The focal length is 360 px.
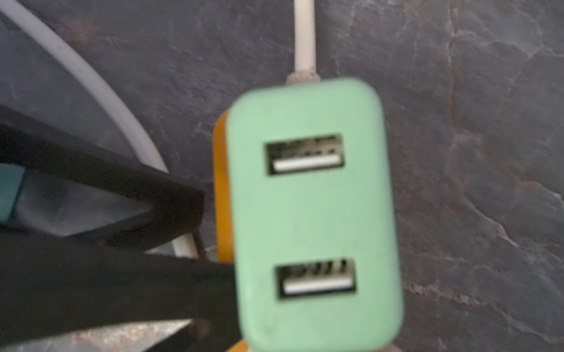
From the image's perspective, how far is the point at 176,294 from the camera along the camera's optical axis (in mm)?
75

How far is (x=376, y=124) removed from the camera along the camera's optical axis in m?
0.05

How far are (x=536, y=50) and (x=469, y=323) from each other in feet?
0.31

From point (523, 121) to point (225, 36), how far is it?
0.381 feet

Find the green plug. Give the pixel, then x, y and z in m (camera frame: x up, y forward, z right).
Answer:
[314, 218], at (-0.006, 0.054, 0.005)

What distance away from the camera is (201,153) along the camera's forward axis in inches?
5.70

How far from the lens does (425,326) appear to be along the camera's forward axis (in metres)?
0.12

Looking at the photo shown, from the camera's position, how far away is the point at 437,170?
4.76 inches

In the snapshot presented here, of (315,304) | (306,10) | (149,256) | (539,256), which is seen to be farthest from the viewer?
(306,10)

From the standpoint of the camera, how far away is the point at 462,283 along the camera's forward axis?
0.382 feet

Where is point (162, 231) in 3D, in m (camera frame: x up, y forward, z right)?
(-0.017, 0.129, -0.038)

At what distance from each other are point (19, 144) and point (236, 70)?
7.0cm

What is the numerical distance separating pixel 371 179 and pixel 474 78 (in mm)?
94

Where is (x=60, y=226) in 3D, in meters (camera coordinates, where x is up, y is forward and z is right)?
(-0.018, 0.158, -0.084)

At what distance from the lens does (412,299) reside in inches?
4.75

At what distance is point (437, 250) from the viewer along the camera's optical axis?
0.12m

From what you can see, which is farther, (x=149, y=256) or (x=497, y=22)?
(x=497, y=22)

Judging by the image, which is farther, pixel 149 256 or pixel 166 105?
pixel 166 105
